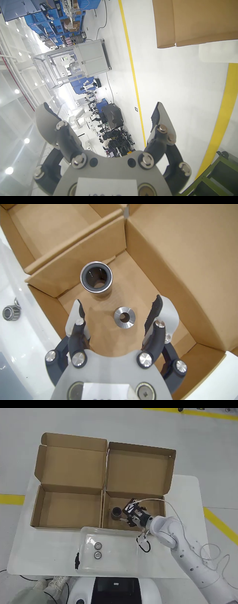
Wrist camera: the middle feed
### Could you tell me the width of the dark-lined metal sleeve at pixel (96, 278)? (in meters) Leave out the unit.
0.051

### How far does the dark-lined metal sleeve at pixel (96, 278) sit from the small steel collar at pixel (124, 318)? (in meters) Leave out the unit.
0.096

